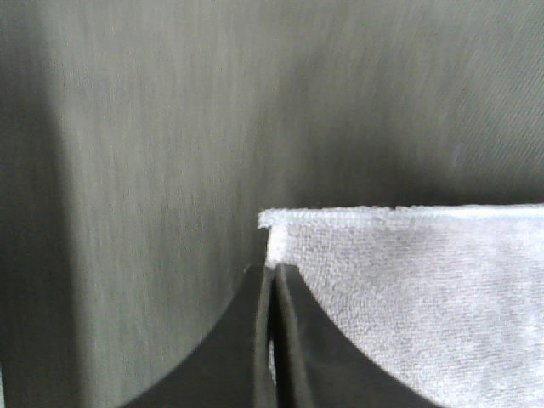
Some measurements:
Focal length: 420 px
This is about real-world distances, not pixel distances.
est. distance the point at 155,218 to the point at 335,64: 0.121 meters
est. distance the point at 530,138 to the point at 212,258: 0.163 meters
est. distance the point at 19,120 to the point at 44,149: 0.021 meters
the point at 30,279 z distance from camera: 0.208 meters
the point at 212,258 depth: 0.205 meters
